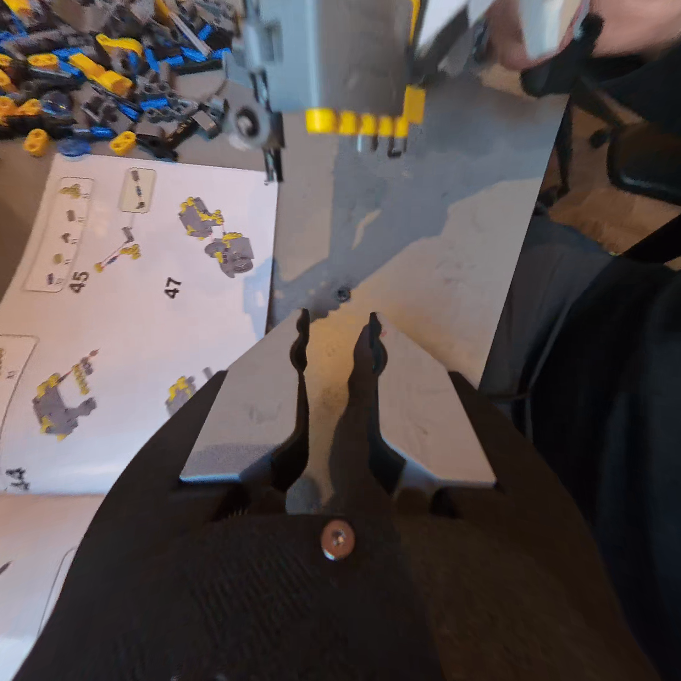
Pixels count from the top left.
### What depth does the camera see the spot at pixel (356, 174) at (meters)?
0.184 m

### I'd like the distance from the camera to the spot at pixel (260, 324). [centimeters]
15.0 cm

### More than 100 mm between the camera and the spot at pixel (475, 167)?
yes

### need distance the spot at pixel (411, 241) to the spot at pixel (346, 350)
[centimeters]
8.1 cm

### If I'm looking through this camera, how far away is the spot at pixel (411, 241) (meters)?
0.177 m

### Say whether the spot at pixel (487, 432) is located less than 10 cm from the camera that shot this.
yes

